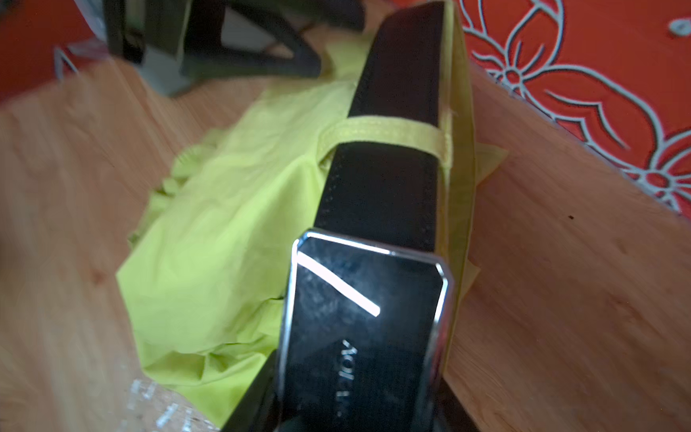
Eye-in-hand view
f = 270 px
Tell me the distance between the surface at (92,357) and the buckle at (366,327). Roughly 35.8 centimetres
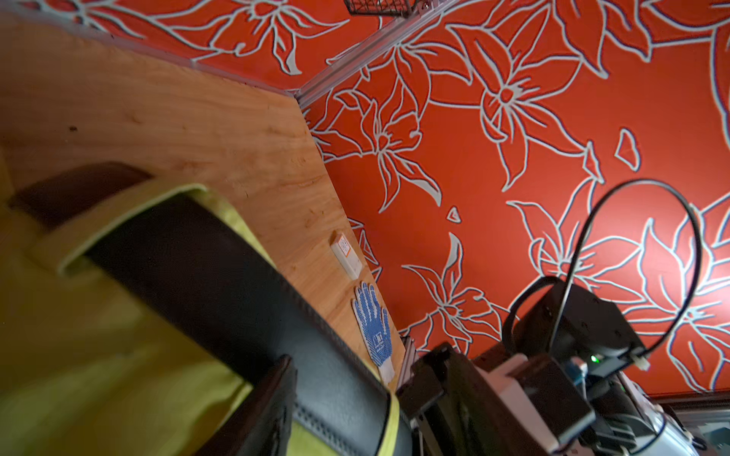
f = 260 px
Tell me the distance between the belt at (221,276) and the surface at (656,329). Roughly 88.4 centimetres
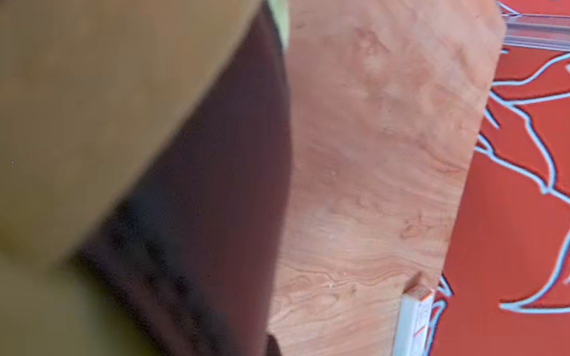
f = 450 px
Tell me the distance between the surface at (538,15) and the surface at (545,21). Roughly 1.5 centimetres
